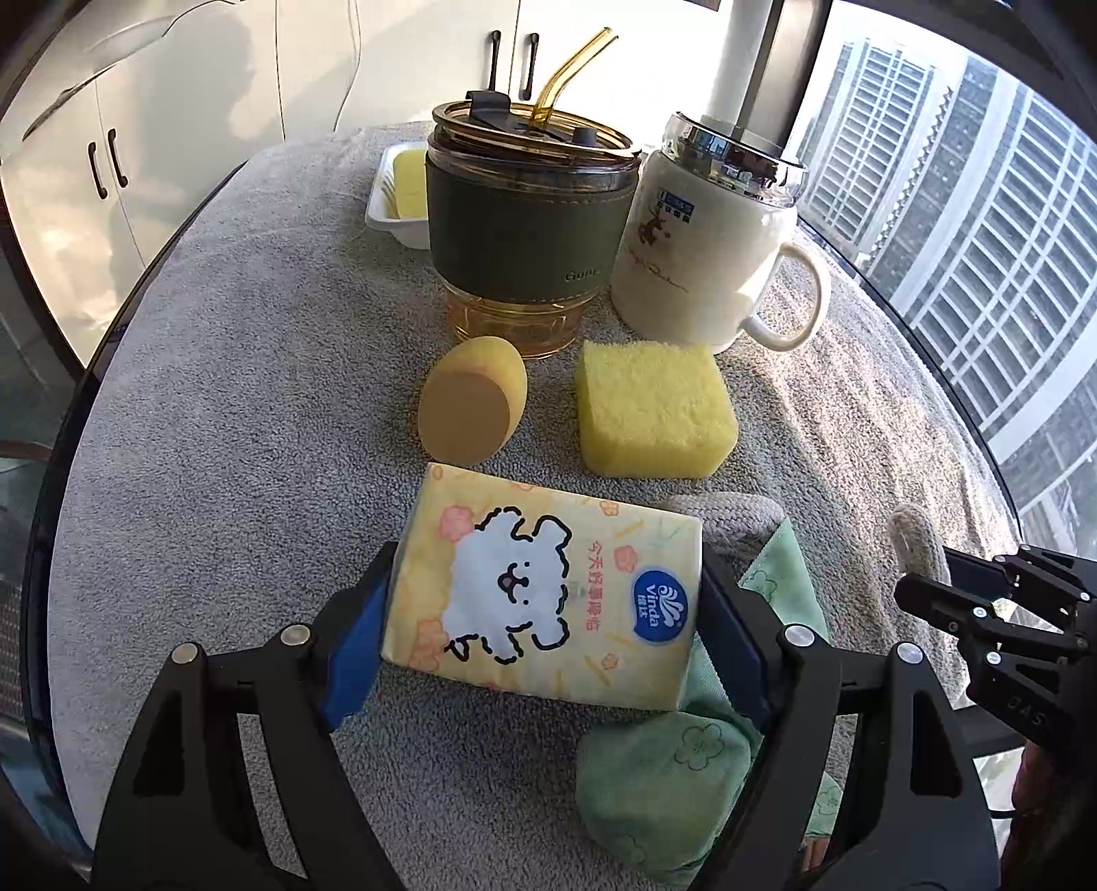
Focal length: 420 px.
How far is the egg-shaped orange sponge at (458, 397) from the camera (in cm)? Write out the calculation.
True size: about 3.9 cm
Edge pixels: (420, 389), (523, 412)
Apparent size = sqrt((523 - 420)^2 + (412 - 389)^2) = 106 px
Depth = focal length * true size / apparent size = 420 * 3.9 / 106 = 15.5 cm
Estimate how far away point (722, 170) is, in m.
0.144
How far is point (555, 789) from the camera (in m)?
0.102
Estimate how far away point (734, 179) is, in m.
0.144
